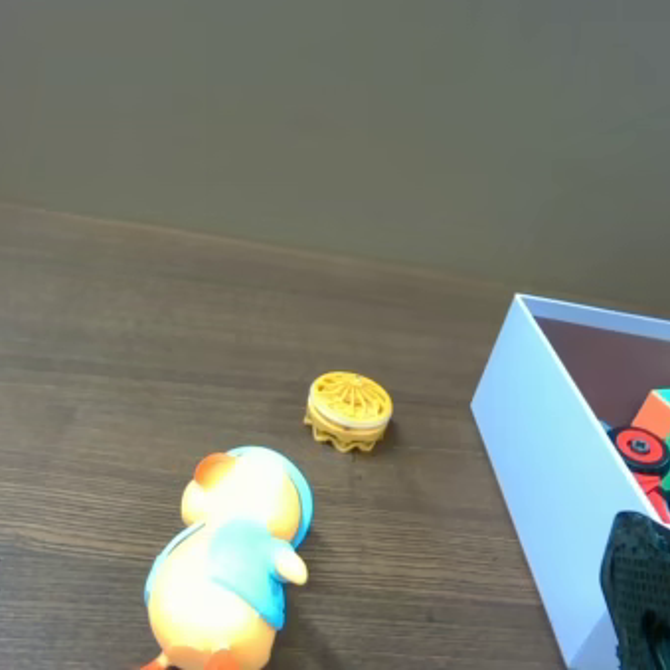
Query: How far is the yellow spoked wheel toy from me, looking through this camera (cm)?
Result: 38.4 cm.
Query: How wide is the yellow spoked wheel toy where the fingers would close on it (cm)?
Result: 4.7 cm.
